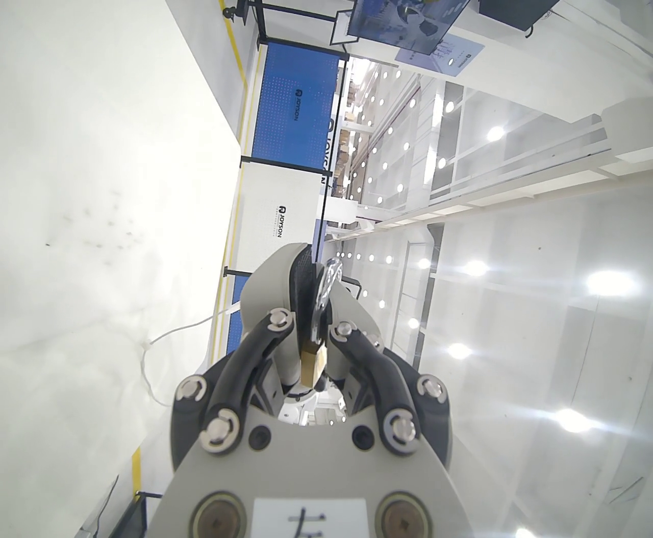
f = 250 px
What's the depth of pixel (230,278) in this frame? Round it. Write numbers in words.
three hundred thirteen centimetres
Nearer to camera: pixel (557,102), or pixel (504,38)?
pixel (504,38)
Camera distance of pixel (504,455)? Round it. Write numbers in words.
four hundred ninety-one centimetres
